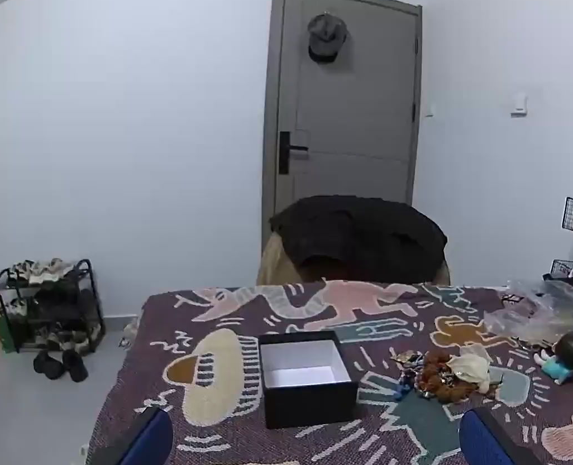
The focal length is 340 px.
The spot at pixel x=144, y=40 and the small figurine at x=566, y=356 differ in depth, and the closer of them is the small figurine at x=566, y=356.
The spot at pixel x=377, y=215 lies at a distance from the small figurine at x=566, y=356 of about 2.1 ft.
Looking through the camera, the spot at pixel x=58, y=452 is about 3.1 ft away.
The spot at pixel x=235, y=412 and the spot at pixel x=155, y=235 differ in depth, and the closer of them is the spot at pixel x=235, y=412.
The depth of the spot at pixel x=381, y=157 is 6.3 ft.
Of the spot at pixel x=99, y=334 and the spot at pixel x=377, y=215, the one in front from the camera's view is the spot at pixel x=377, y=215.
